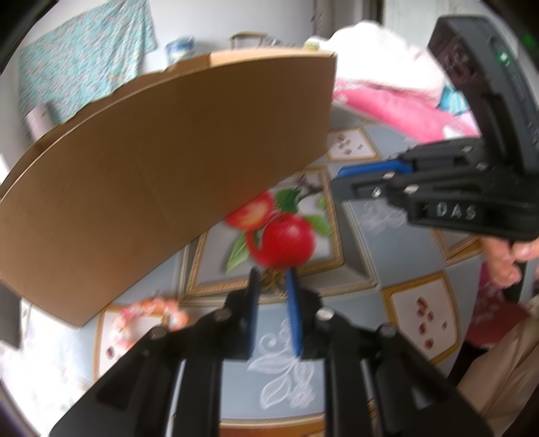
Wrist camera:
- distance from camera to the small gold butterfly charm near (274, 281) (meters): 0.128
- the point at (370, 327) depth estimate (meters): 0.104
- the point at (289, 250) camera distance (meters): 0.142
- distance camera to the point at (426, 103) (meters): 0.352
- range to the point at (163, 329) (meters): 0.065
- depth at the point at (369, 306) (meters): 0.113
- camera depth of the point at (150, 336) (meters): 0.061
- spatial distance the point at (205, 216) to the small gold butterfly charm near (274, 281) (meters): 0.066
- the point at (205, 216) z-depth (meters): 0.144
